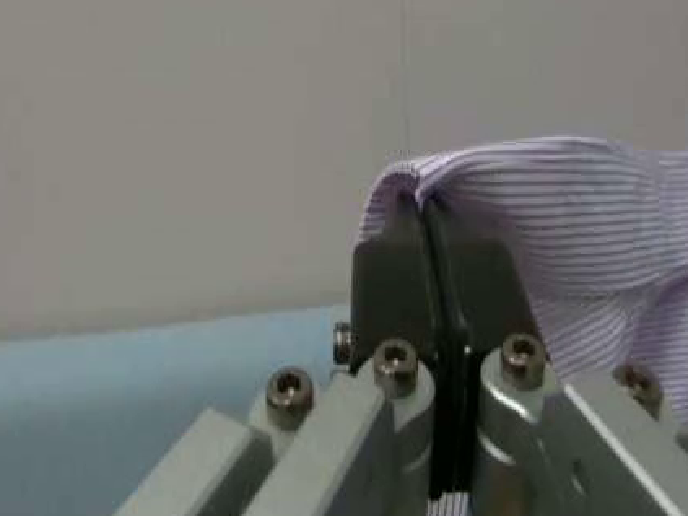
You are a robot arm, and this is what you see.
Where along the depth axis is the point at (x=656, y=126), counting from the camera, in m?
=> Close to 0.63 m.
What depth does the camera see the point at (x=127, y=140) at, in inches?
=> It's roughly 24 in from the lens.
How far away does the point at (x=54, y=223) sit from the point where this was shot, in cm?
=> Approximately 65 cm.
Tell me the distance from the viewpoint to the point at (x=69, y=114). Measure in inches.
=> Approximately 24 in.
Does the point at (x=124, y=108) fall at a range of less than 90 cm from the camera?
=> yes
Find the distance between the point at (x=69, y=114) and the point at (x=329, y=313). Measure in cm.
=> Estimated: 35 cm.
